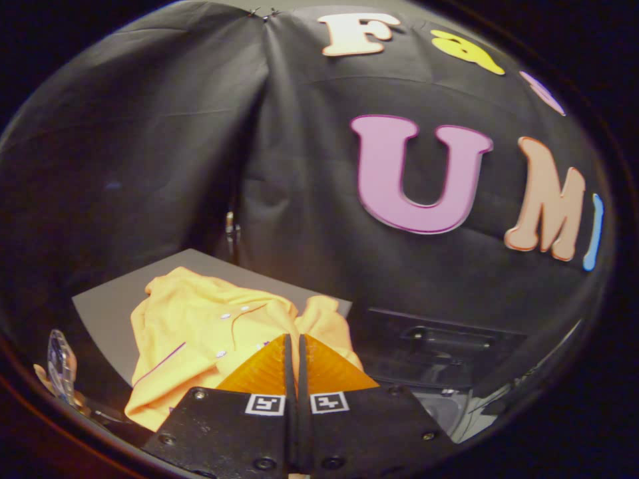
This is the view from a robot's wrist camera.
Using depth, how far is the surface at (267, 374) from the surface at (461, 172)?
A) 46 cm
B) 26 cm
C) 82 cm
D) 143 cm
Answer: A
How far does the surface at (464, 169) sit from the surface at (257, 382)?
A) 47 cm
B) 30 cm
C) 75 cm
Answer: A
The surface at (461, 172) — depth?
A) 73 cm
B) 35 cm
C) 24 cm
D) 50 cm
Answer: B
